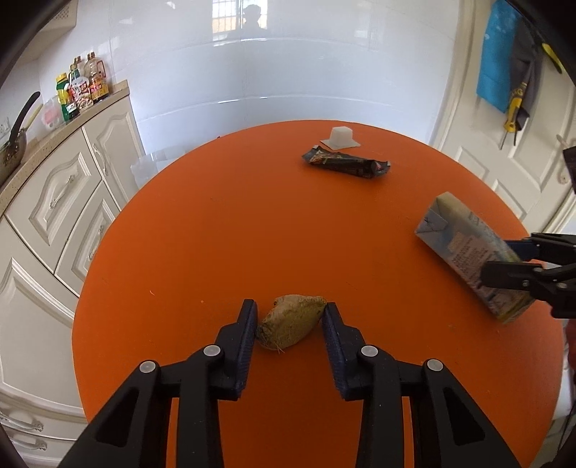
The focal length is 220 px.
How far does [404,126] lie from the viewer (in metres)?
0.75

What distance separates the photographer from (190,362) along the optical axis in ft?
0.23

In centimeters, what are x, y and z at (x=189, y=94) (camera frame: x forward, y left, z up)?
(60.0, 34.0, 51.2)

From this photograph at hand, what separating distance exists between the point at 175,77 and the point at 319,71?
49.1 cm

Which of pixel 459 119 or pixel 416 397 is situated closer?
pixel 416 397

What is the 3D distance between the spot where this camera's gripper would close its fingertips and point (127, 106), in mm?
851

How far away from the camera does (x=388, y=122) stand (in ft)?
2.43

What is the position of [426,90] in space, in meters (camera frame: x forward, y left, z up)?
(0.603, -0.556, 0.602)

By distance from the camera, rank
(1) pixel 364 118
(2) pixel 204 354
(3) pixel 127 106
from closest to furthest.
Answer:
1. (2) pixel 204 354
2. (3) pixel 127 106
3. (1) pixel 364 118

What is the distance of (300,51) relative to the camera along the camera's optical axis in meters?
0.52

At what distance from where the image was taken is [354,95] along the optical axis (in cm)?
65.6

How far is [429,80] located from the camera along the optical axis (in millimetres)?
563

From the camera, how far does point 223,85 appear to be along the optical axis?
595mm

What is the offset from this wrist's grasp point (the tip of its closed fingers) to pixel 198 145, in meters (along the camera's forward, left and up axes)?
(0.642, 0.350, 0.415)

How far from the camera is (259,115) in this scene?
708 millimetres

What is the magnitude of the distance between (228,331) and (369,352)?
0.198 ft

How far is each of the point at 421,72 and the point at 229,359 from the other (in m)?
0.99

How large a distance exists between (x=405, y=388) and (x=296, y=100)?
822 millimetres

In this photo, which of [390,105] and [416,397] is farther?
[390,105]

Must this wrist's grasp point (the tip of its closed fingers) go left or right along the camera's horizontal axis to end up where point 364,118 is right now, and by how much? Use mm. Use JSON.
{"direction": "right", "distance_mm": 301}

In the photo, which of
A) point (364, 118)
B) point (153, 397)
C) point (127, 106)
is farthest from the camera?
point (364, 118)

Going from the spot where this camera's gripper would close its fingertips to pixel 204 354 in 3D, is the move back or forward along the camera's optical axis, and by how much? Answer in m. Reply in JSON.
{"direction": "back", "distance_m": 0.056}

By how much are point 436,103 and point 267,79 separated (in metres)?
0.69

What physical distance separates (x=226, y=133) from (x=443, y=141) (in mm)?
982

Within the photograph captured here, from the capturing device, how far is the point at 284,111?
27.61 inches

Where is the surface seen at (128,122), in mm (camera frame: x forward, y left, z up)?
(557, 561, 422)

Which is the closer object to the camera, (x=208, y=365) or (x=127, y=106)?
(x=208, y=365)
